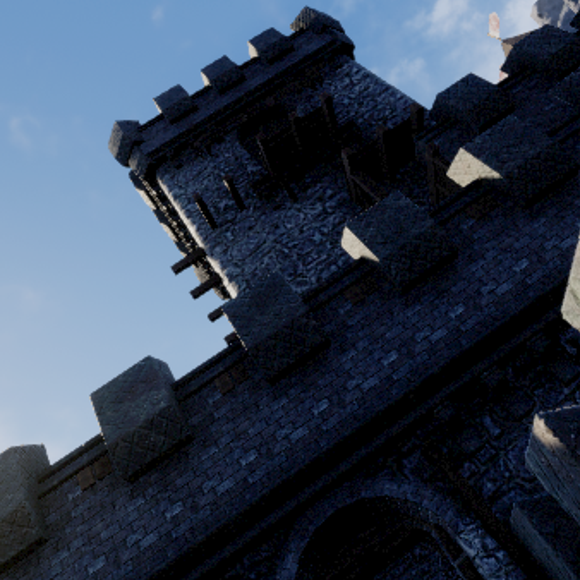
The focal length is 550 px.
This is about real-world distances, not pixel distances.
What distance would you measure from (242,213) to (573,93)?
36.6 feet

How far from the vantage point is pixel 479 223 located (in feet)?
36.0

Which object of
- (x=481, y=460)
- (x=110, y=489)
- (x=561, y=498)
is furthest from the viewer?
(x=110, y=489)

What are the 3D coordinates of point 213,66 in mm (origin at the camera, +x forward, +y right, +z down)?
(23631, -3443, -10106)

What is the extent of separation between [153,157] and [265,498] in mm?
16660

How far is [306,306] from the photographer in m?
10.4

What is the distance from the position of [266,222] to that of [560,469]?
15.3 m

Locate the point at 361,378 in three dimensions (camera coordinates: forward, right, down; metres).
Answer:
(9.93, 1.23, 1.50)

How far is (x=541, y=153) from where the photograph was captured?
35.7ft

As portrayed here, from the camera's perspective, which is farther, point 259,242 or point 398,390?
point 259,242

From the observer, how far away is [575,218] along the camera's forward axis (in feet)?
34.5

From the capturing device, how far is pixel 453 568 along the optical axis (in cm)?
2450

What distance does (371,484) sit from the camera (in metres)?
9.37

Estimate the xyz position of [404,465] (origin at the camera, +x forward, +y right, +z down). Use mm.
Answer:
(9475, 1861, 2845)

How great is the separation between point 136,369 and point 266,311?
274 centimetres

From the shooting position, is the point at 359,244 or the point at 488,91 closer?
the point at 359,244

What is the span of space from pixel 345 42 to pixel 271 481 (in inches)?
778

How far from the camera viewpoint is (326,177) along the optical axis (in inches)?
774

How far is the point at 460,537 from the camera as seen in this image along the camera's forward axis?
343 inches

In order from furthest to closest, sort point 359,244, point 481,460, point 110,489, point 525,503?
point 359,244 → point 110,489 → point 481,460 → point 525,503

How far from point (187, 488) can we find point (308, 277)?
9076 millimetres

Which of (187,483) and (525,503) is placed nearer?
(525,503)

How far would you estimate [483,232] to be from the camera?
1086 centimetres
